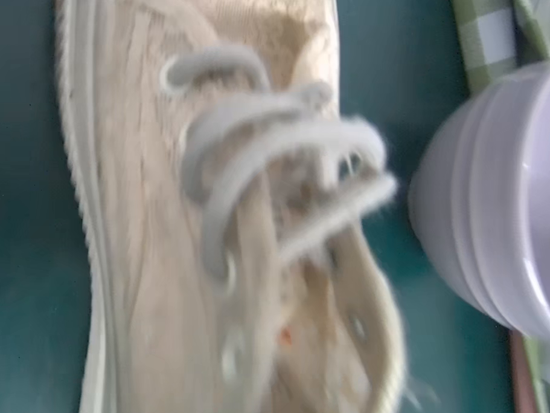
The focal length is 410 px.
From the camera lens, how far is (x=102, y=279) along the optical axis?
121 millimetres

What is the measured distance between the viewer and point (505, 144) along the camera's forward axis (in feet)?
0.574

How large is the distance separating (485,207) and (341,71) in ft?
0.265

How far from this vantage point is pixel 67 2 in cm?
11.8

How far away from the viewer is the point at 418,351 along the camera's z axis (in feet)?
0.780

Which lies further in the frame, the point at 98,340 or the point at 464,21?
the point at 464,21

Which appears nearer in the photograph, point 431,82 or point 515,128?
point 515,128

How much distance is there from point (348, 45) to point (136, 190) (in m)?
0.143

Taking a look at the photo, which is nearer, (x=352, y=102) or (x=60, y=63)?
(x=60, y=63)

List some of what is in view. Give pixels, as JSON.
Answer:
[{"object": "beige sneaker", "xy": [149, 310]}, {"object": "beige lace-up shoe", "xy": [188, 185]}]

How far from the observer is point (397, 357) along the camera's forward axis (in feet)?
0.321

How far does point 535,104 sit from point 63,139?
0.168 meters

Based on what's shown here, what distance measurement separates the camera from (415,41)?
0.786ft

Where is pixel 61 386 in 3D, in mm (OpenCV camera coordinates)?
(-72, 58, 124)

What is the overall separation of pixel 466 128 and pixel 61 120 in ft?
0.519

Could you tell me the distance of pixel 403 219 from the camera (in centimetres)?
23.2

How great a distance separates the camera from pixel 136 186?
0.102m

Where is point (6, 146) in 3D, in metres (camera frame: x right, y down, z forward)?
(-0.087, -0.019, 0.115)
